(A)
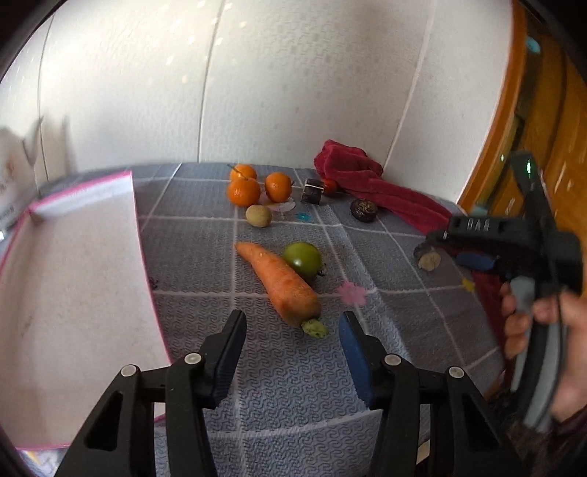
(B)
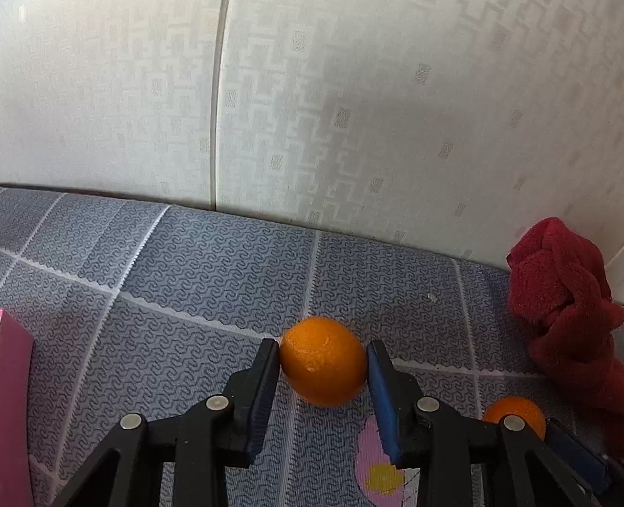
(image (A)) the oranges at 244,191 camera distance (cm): 25.7
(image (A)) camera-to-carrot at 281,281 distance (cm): 16.2
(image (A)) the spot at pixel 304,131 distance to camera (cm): 37.7
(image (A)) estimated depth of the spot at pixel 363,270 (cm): 22.8
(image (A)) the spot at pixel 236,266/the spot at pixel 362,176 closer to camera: spot at pixel 236,266
